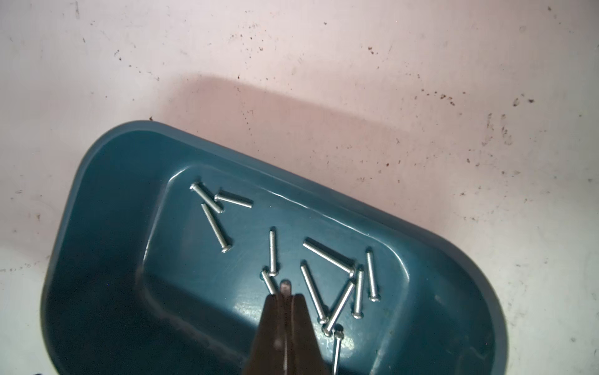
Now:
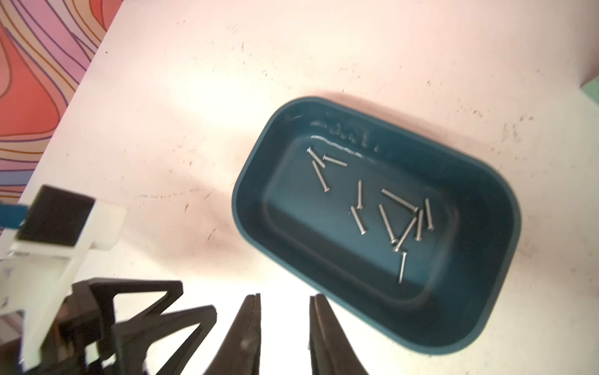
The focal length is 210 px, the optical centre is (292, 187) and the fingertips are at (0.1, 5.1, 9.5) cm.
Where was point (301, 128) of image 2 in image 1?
[173, 154]
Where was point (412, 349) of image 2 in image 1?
out of view
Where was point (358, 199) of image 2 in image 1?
[271, 260]
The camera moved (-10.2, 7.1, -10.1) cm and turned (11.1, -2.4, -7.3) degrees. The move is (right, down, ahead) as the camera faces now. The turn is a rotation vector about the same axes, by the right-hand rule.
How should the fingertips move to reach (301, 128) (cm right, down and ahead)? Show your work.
Same point in image 1: (173, 154)
Lens distortion: small
Without the rotation = (173, 154) rotated by (-11.1, 2.4, 7.3) degrees = (189, 181)
Parallax in x = 189 - 301 = -112 px
Pixels from centre = 189 - 292 = -103 px
Depth = (focal length * move right - pixels from centre * move ahead) / parallax = (210 * (-10.2) - (-103) * (-10.1)) / (-112) = (-2142 - 1040.3) / (-112) = -3182.3 / (-112) = 28.4 cm
Right of the camera ~ 1.2 cm
Down from the camera ~ -7.3 cm
From the fingertips = (right, down, depth) - fingertips = (1.2, -7.3, 28.4) - (0.1, 5.1, 9.5) = (1.1, -12.4, 18.9) cm
Is that point where the fingertips would close? no
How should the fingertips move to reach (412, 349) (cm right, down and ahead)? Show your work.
Same point in image 1: out of view, so can't triangulate
Estimated depth ~ 16.8 cm
Right of the camera ~ 9.7 cm
Down from the camera ~ 12.1 cm
From the fingertips = (right, down, depth) - fingertips = (9.7, 12.1, 16.8) - (0.1, 5.1, 9.5) = (9.6, 7.0, 7.3) cm
Is that point where the fingertips would close? no
